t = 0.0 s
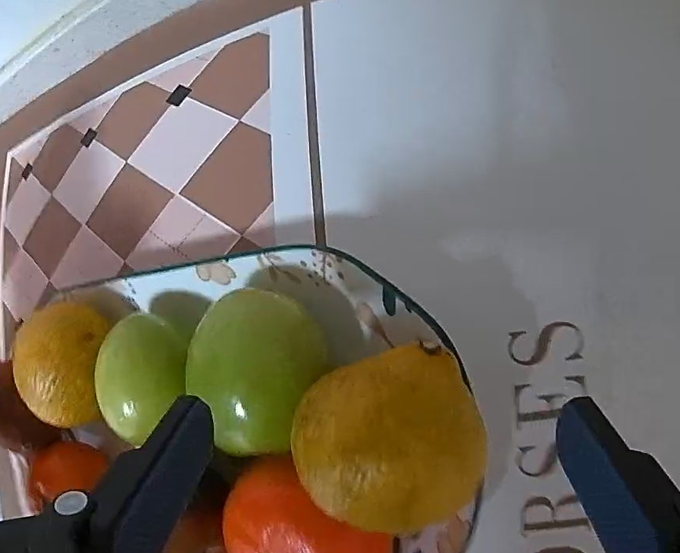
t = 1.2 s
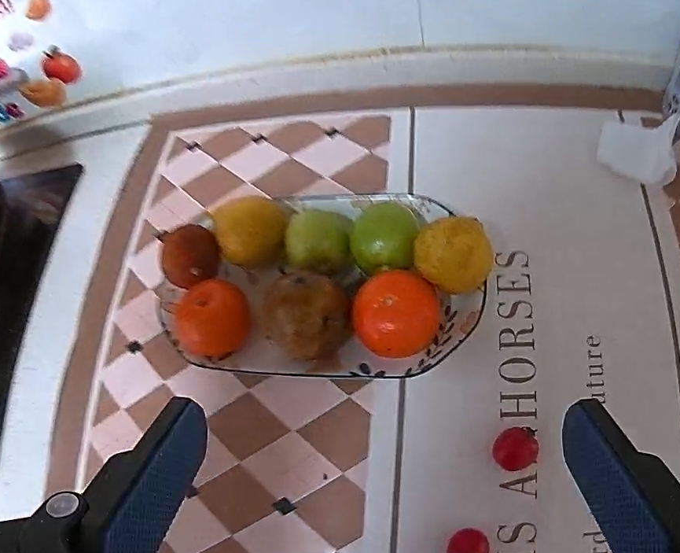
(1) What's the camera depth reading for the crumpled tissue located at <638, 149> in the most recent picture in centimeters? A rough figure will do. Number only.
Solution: 39
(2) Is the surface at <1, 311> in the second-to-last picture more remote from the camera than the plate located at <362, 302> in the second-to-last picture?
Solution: yes
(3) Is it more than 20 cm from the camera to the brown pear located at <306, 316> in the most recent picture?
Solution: yes
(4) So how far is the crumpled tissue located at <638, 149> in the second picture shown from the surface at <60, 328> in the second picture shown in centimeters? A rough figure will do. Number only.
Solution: 62
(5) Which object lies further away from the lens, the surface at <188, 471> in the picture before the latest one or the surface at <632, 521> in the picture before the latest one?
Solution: surface at <188, 471> in the picture before the latest one
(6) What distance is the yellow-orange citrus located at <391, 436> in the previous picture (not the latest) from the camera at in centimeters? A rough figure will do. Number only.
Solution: 12
